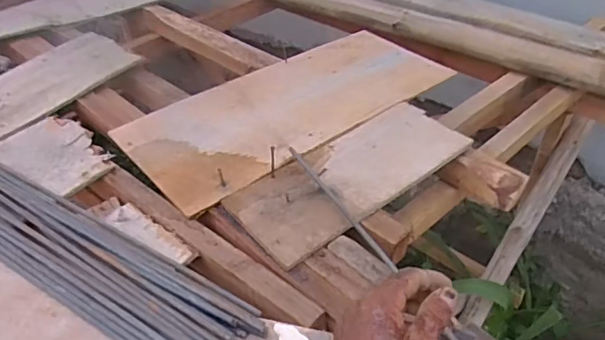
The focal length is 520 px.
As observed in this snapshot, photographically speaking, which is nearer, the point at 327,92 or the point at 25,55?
the point at 327,92

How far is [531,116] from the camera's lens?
3.190ft

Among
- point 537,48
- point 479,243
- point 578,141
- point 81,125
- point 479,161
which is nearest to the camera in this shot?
point 479,161

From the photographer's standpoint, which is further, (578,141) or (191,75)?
(191,75)

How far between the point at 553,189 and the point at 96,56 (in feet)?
3.632

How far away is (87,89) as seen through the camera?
951 mm

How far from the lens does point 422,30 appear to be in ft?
3.870

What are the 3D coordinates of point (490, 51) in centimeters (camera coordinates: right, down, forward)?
(39.7, -24.9, 109.0)

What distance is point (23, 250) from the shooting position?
64.2cm

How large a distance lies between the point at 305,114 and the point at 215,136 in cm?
15.3

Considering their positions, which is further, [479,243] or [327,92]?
[479,243]

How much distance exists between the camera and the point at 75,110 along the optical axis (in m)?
0.901

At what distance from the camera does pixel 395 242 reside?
2.140 ft

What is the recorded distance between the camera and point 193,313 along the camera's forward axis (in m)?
0.544

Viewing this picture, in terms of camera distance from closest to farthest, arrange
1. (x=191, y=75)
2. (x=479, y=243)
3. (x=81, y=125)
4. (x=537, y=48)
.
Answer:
(x=81, y=125)
(x=537, y=48)
(x=479, y=243)
(x=191, y=75)

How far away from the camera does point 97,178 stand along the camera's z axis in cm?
76.4

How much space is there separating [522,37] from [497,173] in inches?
17.71

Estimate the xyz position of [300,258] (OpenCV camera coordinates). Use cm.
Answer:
(-0.3, 10.7, 62.6)

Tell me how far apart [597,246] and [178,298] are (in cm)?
141.4

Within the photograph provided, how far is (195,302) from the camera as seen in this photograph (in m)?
0.551

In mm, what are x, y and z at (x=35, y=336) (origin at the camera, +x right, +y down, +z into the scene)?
(-287, 179, 555)

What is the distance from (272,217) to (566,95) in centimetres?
67.1

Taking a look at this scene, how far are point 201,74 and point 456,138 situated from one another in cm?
191.0
